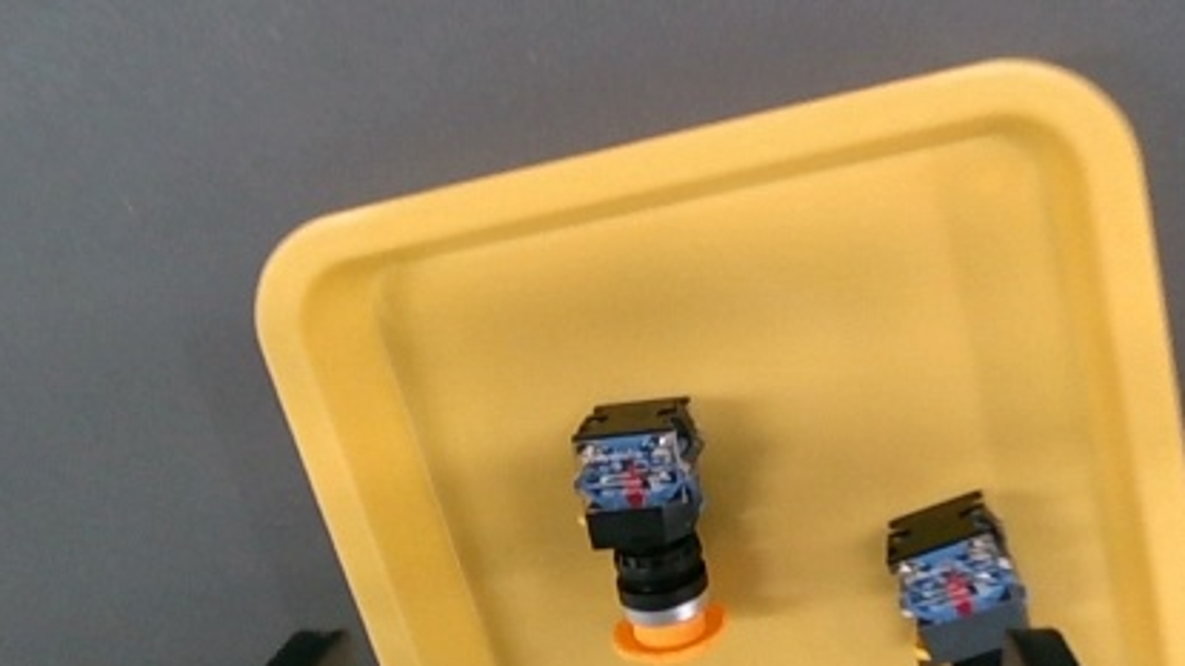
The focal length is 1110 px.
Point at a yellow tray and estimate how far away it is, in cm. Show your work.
Pixel: (898, 287)
Endpoints: (374, 642), (1182, 459)
Span in the image = √((1182 − 374)² + (642 − 459)²) = 828 px
Real span ≈ 26.4 cm
Distance = focal length × real span ÷ span in the image = 1110 × 26.4 ÷ 828 = 35.4 cm
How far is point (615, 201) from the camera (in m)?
0.33
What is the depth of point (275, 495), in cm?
39.6
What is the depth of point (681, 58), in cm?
33.3
